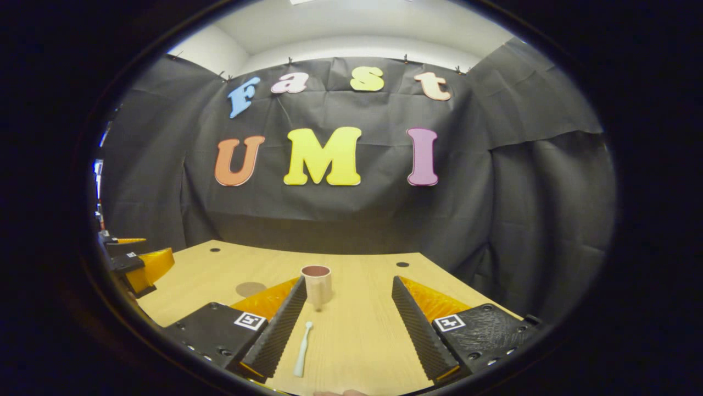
Q1. distance from camera to the surface at (x=357, y=230)? Roughly is fine. Use a full sentence.
A1. The camera is separated from the surface at (x=357, y=230) by 79 cm.

Q2. Looking at this photo, what's the depth of the surface at (x=407, y=313)? Roughly is fine. Use a full sentence.
A2. In camera coordinates, the surface at (x=407, y=313) has a depth of 10 cm.

Q3. Please tell me the depth of the surface at (x=406, y=100) as seen from the camera. Roughly is fine. Use a full sentence.
A3. The surface at (x=406, y=100) is at a depth of 77 cm.

Q4. Work out how far the surface at (x=301, y=84) is from the camera's viewpoint. Roughly is fine. Use a full sentence.
A4. The camera sees the surface at (x=301, y=84) at a depth of 77 cm.

Q5. Between the surface at (x=378, y=226) and the surface at (x=406, y=100), how far is it? Roughly is fine. Use a full sentence.
A5. distance from the surface at (x=406, y=100) to the surface at (x=378, y=226) is roughly 76 cm

